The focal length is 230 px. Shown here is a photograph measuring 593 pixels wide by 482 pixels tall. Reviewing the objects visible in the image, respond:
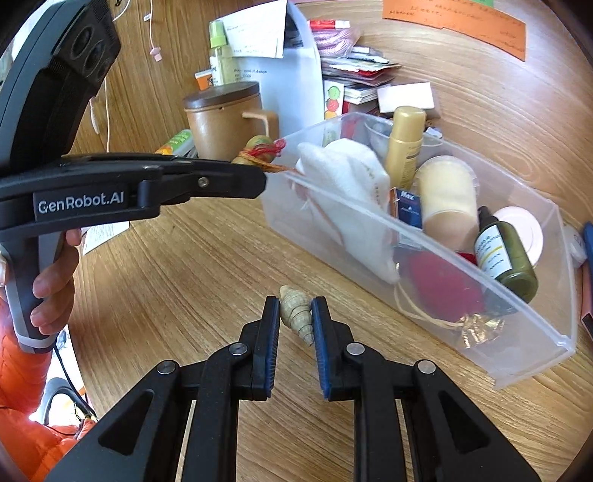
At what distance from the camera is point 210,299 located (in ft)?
0.555

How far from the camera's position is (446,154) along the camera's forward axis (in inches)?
7.43

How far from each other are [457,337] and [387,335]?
5.1cm

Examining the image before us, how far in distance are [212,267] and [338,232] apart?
111 mm

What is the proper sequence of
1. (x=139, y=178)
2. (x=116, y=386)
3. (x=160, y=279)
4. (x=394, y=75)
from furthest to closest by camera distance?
(x=394, y=75)
(x=160, y=279)
(x=116, y=386)
(x=139, y=178)

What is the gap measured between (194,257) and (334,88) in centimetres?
24.2

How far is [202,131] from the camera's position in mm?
216

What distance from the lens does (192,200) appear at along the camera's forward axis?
0.260 meters

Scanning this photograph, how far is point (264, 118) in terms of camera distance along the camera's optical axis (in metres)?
0.198

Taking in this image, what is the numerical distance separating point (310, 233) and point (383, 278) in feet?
0.210

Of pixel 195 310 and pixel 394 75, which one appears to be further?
pixel 394 75

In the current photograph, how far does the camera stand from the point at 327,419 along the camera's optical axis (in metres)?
0.107

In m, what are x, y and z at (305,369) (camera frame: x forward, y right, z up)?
(0.131, 0.006, -0.081)

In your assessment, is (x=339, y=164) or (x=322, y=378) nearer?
(x=322, y=378)

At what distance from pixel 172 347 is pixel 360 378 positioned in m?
0.140

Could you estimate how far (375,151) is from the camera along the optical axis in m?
0.267

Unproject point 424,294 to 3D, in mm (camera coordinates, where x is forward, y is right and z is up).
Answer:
(123, 77, -32)

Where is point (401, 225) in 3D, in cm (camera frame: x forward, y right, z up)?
(10.8, 5.2, 0.8)

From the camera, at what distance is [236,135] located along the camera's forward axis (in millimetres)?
221

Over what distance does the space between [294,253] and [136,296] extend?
151 millimetres

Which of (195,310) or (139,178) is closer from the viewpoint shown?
(139,178)

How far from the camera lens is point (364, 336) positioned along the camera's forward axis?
14.4cm

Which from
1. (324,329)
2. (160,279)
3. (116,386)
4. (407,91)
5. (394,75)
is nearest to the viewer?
(324,329)
